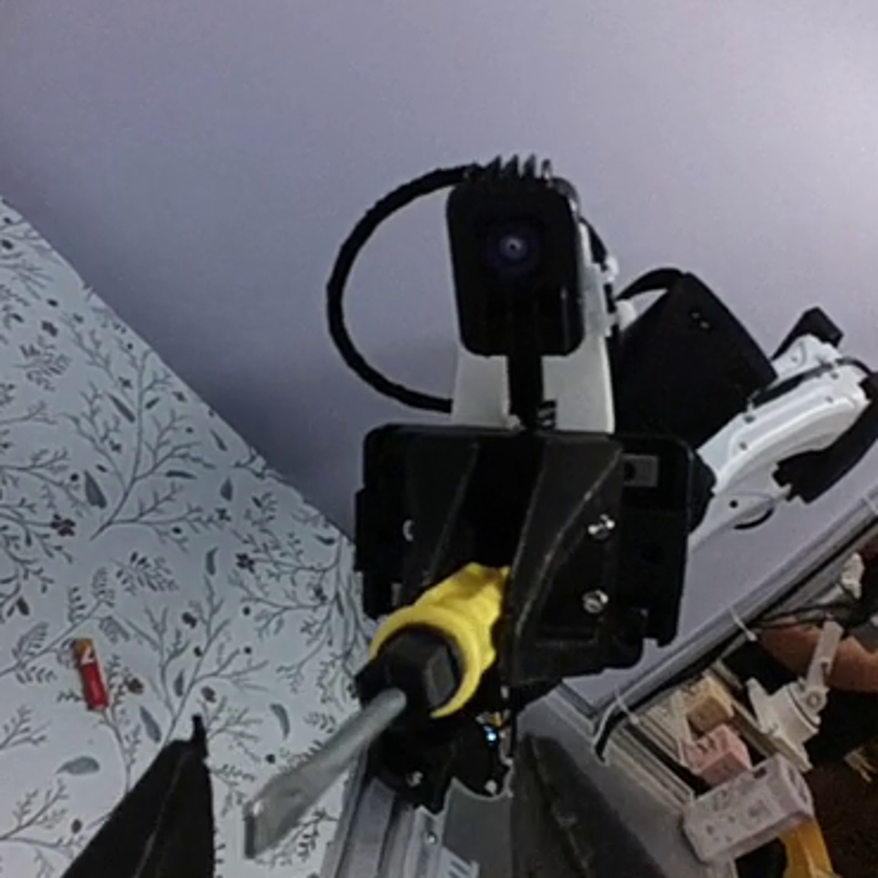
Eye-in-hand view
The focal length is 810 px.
Question: Panning a tight window horizontally from the screwdriver at x=433, y=646 toward the red-orange battery at x=86, y=658: is that a pan to the right or left?
Answer: Left

Question: In a horizontally flipped copy of this photo, is the screwdriver at x=433, y=646 to the right or left of the red-orange battery at x=86, y=658?
Answer: Left

